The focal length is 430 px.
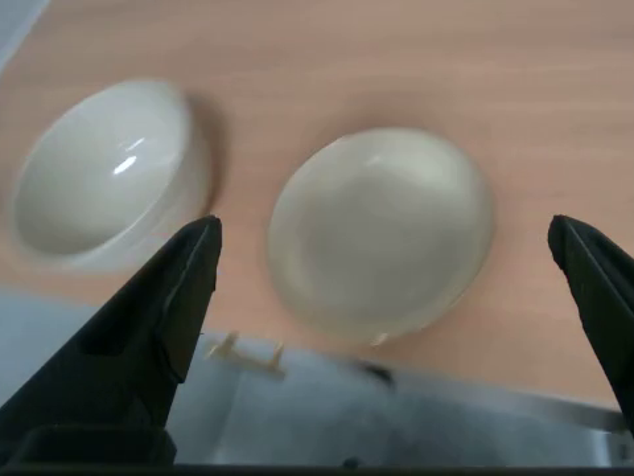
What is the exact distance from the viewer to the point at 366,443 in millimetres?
953

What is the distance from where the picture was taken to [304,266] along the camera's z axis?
293 mm

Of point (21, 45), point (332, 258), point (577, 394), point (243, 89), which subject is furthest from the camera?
point (21, 45)

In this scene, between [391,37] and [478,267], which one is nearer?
[478,267]

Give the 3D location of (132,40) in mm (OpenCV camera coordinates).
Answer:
(-211, -228, 515)

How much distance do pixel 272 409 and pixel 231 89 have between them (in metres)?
0.86

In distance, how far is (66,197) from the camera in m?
0.36

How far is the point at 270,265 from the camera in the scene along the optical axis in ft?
0.94

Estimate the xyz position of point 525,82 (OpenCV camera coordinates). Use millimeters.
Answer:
(152, -114, 301)

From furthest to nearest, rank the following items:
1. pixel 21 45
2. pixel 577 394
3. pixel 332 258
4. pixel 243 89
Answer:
pixel 21 45 → pixel 243 89 → pixel 332 258 → pixel 577 394

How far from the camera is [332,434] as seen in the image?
0.99 m

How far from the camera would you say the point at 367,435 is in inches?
37.77

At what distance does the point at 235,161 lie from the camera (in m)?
0.37

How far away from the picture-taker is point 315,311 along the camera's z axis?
270 millimetres

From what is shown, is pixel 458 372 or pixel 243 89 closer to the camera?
pixel 458 372

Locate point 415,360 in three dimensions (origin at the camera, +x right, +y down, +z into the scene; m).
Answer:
(0.058, 0.072, 0.248)

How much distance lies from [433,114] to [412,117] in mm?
16

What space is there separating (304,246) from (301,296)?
3.8 centimetres

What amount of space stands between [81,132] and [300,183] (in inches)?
7.52

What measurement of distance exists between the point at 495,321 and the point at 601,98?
17.1cm

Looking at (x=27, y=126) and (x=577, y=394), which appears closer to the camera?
(x=577, y=394)

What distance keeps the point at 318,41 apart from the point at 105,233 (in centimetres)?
25.0

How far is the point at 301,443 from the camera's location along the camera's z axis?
3.297 feet
